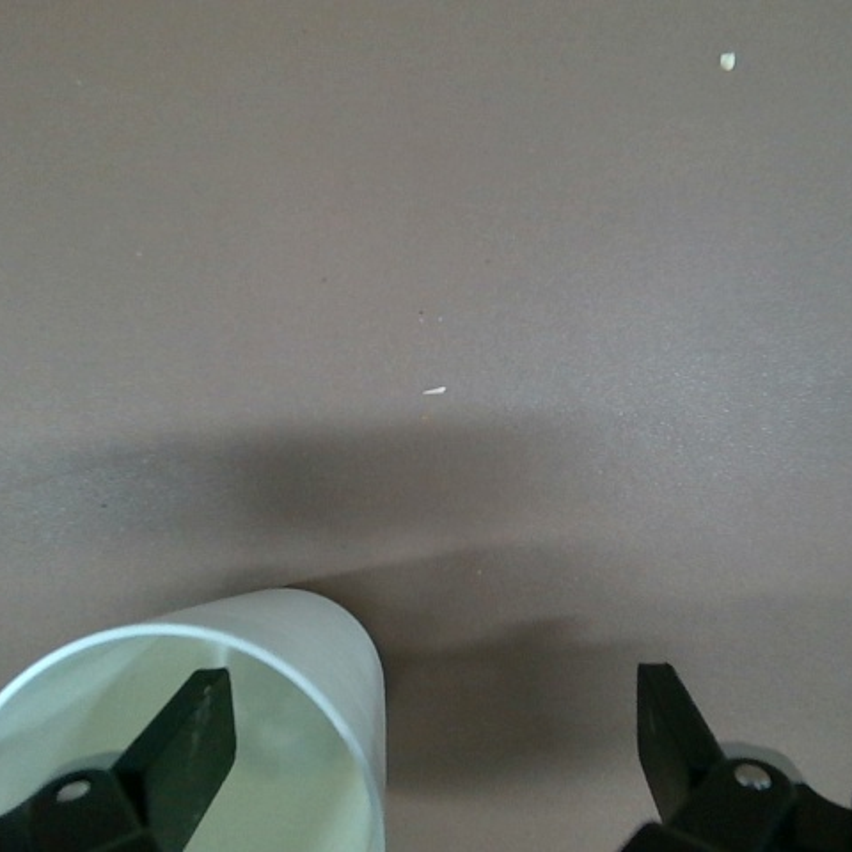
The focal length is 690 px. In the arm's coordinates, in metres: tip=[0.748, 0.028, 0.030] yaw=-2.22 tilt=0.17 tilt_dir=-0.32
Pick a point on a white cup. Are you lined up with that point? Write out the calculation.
White cup: at (304, 788)
Where the gripper would land: (447, 644)
Gap right in the picture ≈ -0.041 m
Gap up in the picture ≈ -0.041 m
Picture right, in the arm's axes = (cos(yaw), sin(yaw)) = (cos(-2.22), sin(-2.22)) = (-0.605, -0.797)
Picture up, in the arm's axes = (-sin(yaw), cos(yaw)) = (0.797, -0.605)
Move = gap right * picture right + gap up * picture up = -0.041 * (-0.605, -0.797) + (-0.041) * (0.797, -0.605) = (-0.008, 0.057) m
Goal = tip + move = (0.748, 0.028) + (-0.008, 0.057) = (0.740, 0.085) m
Distance to move = sqrt((-0.008)^2 + 0.057^2) = 0.058 m
Lined up (within 0.02 m)? 0.058 >= 0.02, so no
